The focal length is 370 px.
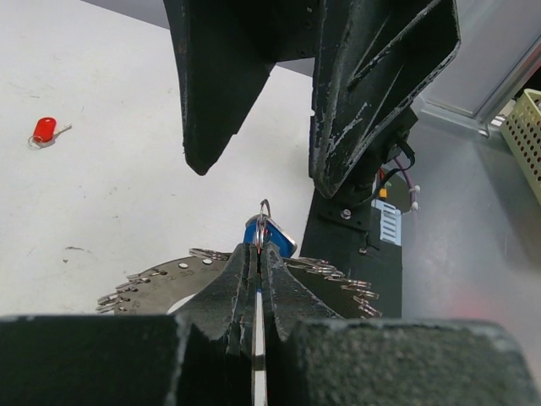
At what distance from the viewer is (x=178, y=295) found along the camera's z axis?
163 mm

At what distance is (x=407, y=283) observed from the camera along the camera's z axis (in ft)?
1.471

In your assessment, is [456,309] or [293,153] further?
[293,153]

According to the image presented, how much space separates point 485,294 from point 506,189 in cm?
23.7

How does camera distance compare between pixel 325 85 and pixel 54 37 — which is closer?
pixel 325 85

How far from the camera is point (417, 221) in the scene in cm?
52.1

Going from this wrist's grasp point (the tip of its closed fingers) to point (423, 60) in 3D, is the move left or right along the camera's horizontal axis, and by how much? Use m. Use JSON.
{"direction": "right", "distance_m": 0.061}

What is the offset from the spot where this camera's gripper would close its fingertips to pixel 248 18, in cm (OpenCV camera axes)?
(-0.6, -10.6, 2.3)

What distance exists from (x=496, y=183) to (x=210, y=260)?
620 mm

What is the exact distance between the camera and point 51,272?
13.72 inches

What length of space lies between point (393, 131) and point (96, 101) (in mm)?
405

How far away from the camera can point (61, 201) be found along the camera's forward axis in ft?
1.315

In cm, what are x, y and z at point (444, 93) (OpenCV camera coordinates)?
(33.8, -21.3, 71.9)

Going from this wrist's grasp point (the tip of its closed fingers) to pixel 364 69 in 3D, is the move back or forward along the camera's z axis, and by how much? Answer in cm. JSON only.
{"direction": "back", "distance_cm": 2.7}

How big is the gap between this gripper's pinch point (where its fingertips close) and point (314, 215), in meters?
0.332

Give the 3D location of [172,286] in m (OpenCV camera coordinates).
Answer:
(-0.044, 0.037, 0.163)

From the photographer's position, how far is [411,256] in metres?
0.477

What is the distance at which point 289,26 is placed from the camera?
6.98 inches

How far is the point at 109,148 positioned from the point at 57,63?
206mm

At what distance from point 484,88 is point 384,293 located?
49.7 centimetres

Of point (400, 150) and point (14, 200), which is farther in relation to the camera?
point (400, 150)

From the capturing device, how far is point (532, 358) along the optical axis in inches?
16.65

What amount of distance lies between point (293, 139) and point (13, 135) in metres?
0.372

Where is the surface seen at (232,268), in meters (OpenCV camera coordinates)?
(-0.012, 0.020, 0.111)

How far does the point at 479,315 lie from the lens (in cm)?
44.4

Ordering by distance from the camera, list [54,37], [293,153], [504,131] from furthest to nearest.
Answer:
[504,131] → [54,37] → [293,153]

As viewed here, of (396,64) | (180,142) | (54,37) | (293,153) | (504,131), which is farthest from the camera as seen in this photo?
(504,131)
